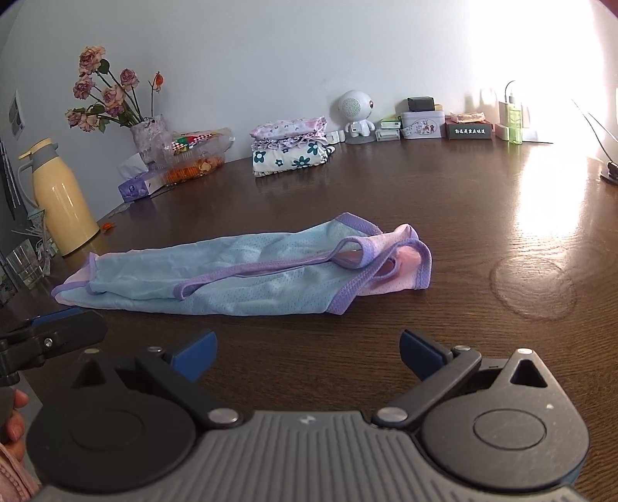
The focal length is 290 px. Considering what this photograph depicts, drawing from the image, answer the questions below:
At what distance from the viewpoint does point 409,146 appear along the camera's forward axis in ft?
1.799

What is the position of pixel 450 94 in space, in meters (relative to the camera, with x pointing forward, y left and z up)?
(0.560, -0.350, 0.414)

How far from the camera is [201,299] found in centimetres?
23.4

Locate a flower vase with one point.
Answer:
(149,137)

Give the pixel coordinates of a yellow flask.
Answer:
(58,201)

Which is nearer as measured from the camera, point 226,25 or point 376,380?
point 376,380

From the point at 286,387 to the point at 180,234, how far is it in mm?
342

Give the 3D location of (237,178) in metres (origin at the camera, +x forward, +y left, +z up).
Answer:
(0.628, 0.163, 0.193)

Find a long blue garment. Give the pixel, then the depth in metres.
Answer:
[240, 270], 0.263 metres

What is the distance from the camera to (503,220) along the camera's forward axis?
0.251m

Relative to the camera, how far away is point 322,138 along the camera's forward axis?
1.667 ft

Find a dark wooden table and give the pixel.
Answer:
(483, 216)

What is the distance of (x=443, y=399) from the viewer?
0.061m

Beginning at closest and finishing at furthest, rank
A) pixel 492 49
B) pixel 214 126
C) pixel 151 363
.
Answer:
pixel 151 363
pixel 492 49
pixel 214 126

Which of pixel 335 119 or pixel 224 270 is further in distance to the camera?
pixel 335 119

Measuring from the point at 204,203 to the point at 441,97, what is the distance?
60.8 cm

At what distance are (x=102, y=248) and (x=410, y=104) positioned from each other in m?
0.765

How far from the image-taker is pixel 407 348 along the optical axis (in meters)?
0.118

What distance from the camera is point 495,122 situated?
55.1 cm

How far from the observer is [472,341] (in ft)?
0.504

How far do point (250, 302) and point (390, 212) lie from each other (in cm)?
19.0
